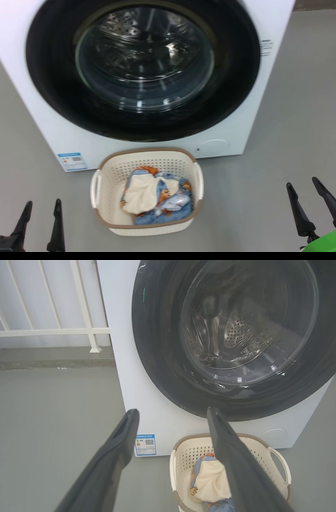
Q1. How far into the scene is the white railing at 24,332, counting from the camera?
A) 970mm B) 533mm
A1. A

Q2. depth of the door at 157,348
A) 875mm B) 351mm C) 1381mm D) 554mm
A2. B

Q3. Can you see whether the point at 145,324 or the point at 125,501 is farther from the camera?
A) the point at 145,324 B) the point at 125,501
A3. B

Q4. Distance of the point at 144,416 from the lens?
A) 717mm B) 478mm
A4. B

Q5. What distance separates the point at 196,457 from the camera?
A) 78mm B) 284mm C) 149mm D) 543mm
A5. D

